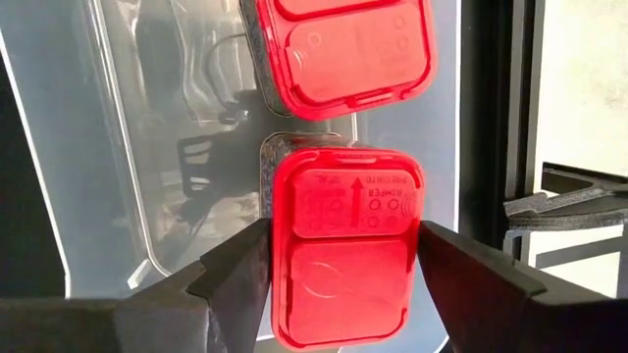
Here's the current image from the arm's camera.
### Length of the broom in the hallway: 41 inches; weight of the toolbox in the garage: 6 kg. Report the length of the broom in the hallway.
The broom in the hallway is 41 inches long.

### Are the camera and point x=147, y=236 separated by more than 7 centimeters?
Yes

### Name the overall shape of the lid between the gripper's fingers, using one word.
Rectangular

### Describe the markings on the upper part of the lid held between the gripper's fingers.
It has a raised arrow, small circles and some lettering.

### does point x=66, y=47 sit closer to the lens than the red boxy spice at x=345, y=257 does
No

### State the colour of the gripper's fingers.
Black or dark grey

